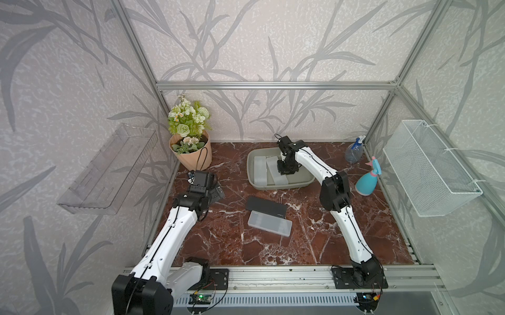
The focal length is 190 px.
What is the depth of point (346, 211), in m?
0.668
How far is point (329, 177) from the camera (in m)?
0.663
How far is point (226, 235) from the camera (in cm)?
86.6
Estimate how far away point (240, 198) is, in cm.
98.5
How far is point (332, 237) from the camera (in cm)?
85.9
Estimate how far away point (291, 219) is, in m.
0.912
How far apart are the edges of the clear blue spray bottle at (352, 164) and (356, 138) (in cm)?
17.9
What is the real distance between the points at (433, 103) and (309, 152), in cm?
55.1
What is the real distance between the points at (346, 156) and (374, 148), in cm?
22.1
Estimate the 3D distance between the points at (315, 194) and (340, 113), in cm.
50.2
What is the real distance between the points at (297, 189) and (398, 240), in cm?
48.7
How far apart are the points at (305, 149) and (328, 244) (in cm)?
43.0
